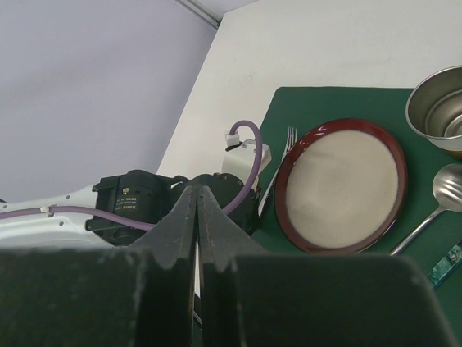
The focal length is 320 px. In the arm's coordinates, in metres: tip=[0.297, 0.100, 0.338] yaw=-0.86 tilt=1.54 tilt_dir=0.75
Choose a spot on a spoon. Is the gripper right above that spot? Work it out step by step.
Spoon: pixel (448, 179)
Where the gripper would land: (455, 294)
Offset right in the image ~ 0.045 m (measured parallel to the ground, though from here the point appears left of the landing spot)
Offset up in the image ~ 0.103 m
Image right, in the arm's axes = (cos(yaw), sin(yaw)) = (cos(-0.86), sin(-0.86)) = (0.652, -0.758)
Image up, in the arm's axes = (-sin(yaw), cos(yaw)) = (0.758, 0.652)
Move = offset right * image right + offset up * image up = 0.045 * (0.652, -0.758) + 0.103 * (0.758, 0.652) = (0.107, 0.033) m
Goal = tip + move = (0.297, 0.100) + (0.107, 0.033) = (0.404, 0.133) m
Distance to move = sqrt(0.107**2 + 0.033**2) = 0.112 m
Lined up (within 0.02 m)? 0.112 >= 0.02, so no
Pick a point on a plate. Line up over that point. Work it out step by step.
Plate: pixel (341, 184)
Where the gripper would land: (455, 294)
Offset right in the image ~ -0.074 m
Offset up in the image ~ 0.155 m
Image right, in the arm's axes = (cos(yaw), sin(yaw)) = (cos(-0.86), sin(-0.86)) = (0.652, -0.758)
Image up, in the arm's axes = (-sin(yaw), cos(yaw)) = (0.758, 0.652)
Move = offset right * image right + offset up * image up = -0.074 * (0.652, -0.758) + 0.155 * (0.758, 0.652) = (0.069, 0.157) m
Goal = tip + move = (0.297, 0.100) + (0.069, 0.157) = (0.366, 0.257) m
Distance to move = sqrt(0.069**2 + 0.157**2) = 0.171 m
Lined up to begin with (within 0.02 m)? 0.171 >= 0.02, so no
